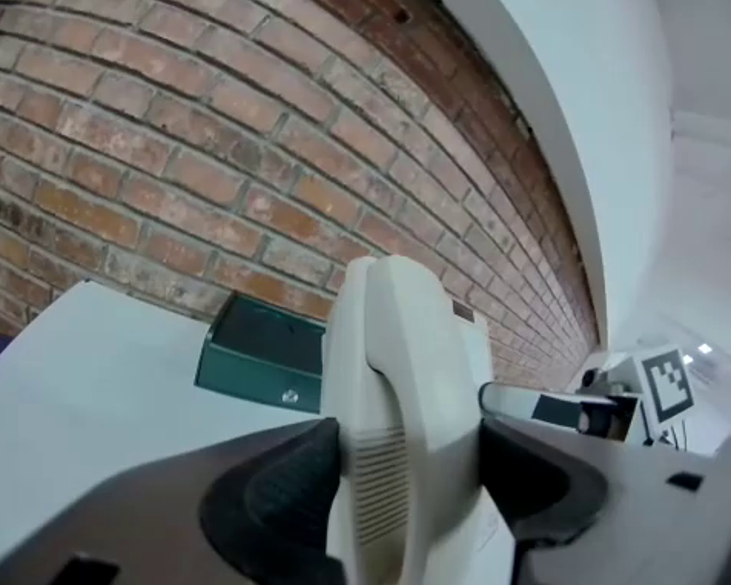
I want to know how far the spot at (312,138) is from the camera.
13.0 inches.
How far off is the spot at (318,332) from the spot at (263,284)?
5.0 inches.
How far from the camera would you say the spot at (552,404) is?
4.7 inches.
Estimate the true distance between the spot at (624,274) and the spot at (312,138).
63.0 inches.
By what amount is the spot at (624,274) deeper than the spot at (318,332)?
15.9 inches.
